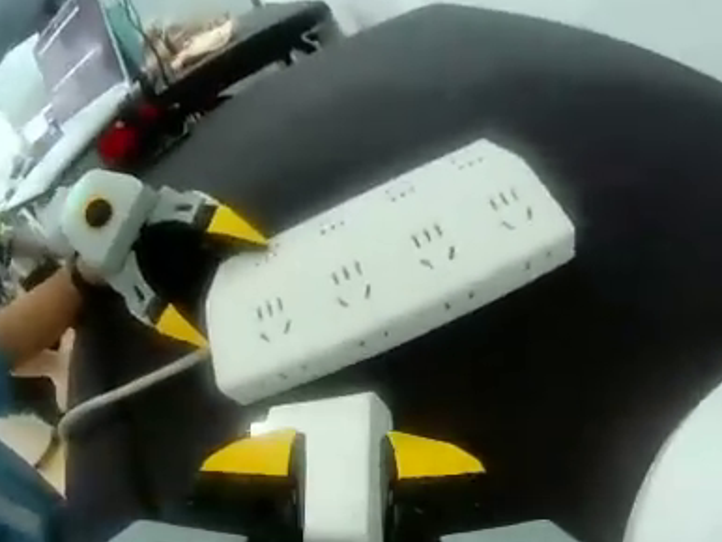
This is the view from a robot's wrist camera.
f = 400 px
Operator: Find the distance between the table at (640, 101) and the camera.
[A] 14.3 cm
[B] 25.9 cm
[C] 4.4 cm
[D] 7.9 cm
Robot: B
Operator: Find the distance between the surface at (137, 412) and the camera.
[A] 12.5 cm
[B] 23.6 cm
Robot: B
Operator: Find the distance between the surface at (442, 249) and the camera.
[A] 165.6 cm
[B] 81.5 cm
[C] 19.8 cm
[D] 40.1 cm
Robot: C
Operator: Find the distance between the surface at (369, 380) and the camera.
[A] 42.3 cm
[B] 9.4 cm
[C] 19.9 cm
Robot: C
